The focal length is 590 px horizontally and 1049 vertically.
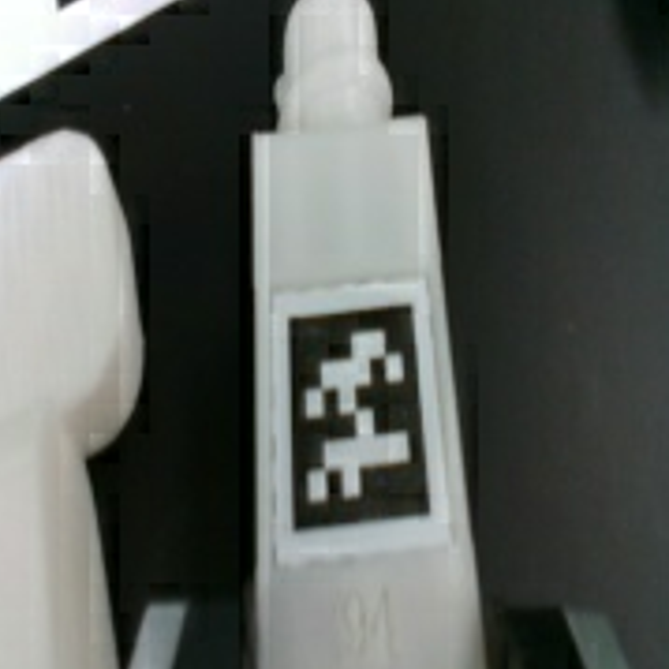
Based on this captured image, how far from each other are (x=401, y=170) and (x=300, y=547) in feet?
0.110

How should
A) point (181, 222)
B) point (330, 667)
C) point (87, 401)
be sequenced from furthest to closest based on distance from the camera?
point (181, 222) > point (87, 401) > point (330, 667)

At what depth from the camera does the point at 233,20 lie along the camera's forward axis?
152mm

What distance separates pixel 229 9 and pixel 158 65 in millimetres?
20

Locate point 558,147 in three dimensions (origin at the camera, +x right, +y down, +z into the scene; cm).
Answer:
(5.2, -2.5, 13.8)

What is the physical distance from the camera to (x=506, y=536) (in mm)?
113

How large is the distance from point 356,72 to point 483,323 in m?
0.048

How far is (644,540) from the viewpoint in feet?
0.369

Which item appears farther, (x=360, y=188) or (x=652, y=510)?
(x=652, y=510)

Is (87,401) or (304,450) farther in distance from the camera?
(87,401)

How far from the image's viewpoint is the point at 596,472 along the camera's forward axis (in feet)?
0.382

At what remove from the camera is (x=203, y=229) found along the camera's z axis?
0.134 metres

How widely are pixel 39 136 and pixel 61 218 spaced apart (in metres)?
0.043

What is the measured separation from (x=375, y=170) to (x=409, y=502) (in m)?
0.028

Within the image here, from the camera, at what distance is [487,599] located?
110 mm

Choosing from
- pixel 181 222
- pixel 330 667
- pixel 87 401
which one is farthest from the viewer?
pixel 181 222

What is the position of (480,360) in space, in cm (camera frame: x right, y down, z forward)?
(3.1, 0.3, 12.4)

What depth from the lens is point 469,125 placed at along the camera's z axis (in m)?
0.141

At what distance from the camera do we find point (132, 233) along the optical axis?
0.441 feet

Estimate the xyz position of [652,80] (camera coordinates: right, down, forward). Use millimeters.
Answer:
(77, -35, 143)

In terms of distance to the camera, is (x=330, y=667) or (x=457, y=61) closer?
(x=330, y=667)

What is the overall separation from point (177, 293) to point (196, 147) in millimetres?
23

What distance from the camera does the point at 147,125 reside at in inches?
5.63
